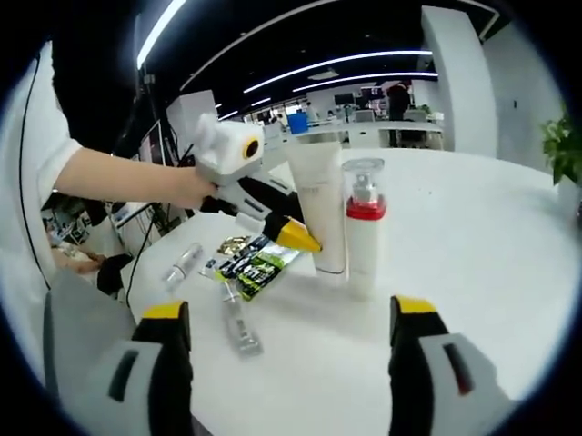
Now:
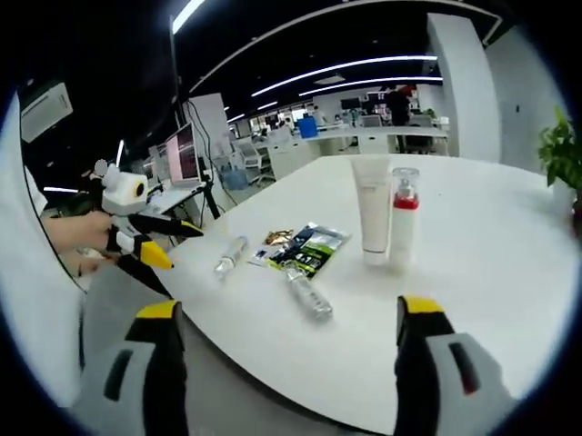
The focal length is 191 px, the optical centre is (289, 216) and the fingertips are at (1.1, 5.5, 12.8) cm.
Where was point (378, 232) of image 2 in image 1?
[330, 249]
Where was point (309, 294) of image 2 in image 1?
[236, 321]
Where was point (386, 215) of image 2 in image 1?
[340, 226]
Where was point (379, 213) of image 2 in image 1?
[328, 224]
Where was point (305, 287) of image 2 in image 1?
[234, 312]
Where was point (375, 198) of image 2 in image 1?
[319, 203]
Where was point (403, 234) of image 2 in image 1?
[363, 253]
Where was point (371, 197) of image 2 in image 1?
[314, 202]
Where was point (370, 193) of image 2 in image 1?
[312, 196]
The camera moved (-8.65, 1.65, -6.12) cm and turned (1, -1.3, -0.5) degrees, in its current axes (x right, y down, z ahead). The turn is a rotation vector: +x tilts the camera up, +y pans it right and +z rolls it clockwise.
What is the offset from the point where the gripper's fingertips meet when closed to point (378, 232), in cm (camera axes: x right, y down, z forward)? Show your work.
Match in image 1: (330, 249)
Lens distortion: too large to triangulate
Estimated depth ≈ 27.1 cm
Right of the camera ≈ 13.8 cm
Down from the camera ≈ 2.5 cm
From the fingertips = (right, down, depth) - fingertips = (13.8, 2.5, 27.1) - (1.1, 5.5, 12.8) = (12.7, -3.0, 14.3) cm
Between the fingers? no
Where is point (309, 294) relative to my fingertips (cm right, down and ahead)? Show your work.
Match in image 1: (236, 321)
Lens distortion: too large to triangulate
Estimated depth ≈ 25.6 cm
Right of the camera ≈ 2.8 cm
Down from the camera ≈ 11.1 cm
From the fingertips = (right, down, depth) - fingertips = (2.8, 11.1, 25.6) - (1.1, 5.5, 12.8) = (1.7, 5.6, 12.8) cm
Between the fingers? no
